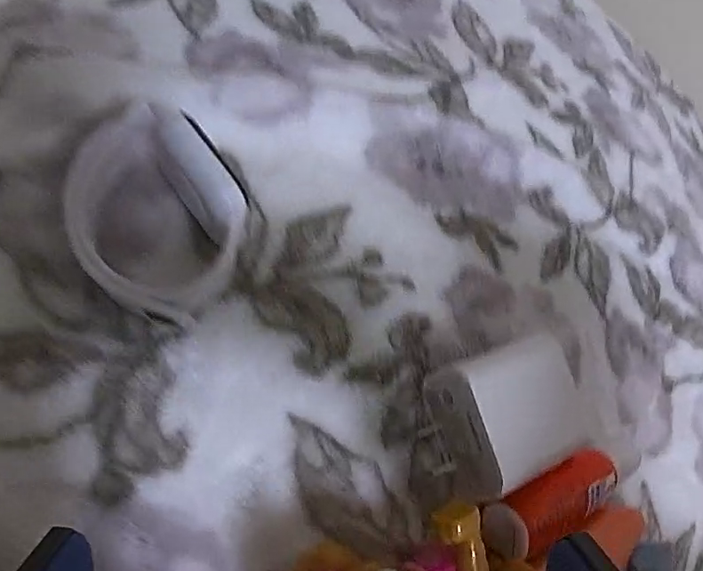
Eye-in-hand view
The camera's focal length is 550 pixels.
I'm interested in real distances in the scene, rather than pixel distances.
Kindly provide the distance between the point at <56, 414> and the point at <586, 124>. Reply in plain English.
Going straight from the point at <56, 414> to the point at <586, 124> covers 11.0 inches.
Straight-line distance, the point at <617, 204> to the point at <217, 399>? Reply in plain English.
In the real scene, the point at <617, 204> and the point at <217, 399> are separated by 8.3 inches, point to point.
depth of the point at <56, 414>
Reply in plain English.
The distance between the lens and the point at <56, 414> is 4.9 inches.
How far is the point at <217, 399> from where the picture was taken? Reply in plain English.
The camera is separated from the point at <217, 399> by 5.6 inches.
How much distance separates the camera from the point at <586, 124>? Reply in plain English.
The point at <586, 124> sits 10.6 inches from the camera.
